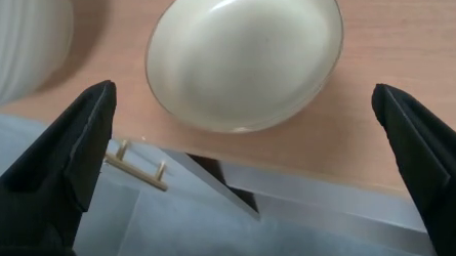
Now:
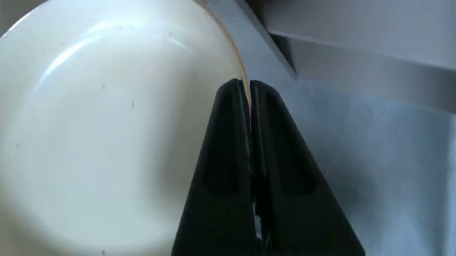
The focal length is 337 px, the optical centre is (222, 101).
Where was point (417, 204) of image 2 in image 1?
out of view
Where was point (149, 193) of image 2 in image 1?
out of view
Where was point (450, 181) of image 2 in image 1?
out of view
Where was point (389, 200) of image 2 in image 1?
out of view
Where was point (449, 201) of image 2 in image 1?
out of view
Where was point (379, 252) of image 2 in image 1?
out of view
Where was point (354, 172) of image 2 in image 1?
out of view
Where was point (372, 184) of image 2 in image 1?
out of view
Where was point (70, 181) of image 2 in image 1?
out of view
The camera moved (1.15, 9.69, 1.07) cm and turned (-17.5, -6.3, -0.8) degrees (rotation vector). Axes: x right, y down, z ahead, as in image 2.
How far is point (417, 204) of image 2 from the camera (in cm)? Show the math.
Match in image 1: out of view, so can't triangulate
Depth by eye ≈ 77.8 cm
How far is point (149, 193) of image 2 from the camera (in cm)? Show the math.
Match in image 1: out of view, so can't triangulate
Depth by eye ≈ 15.8 cm
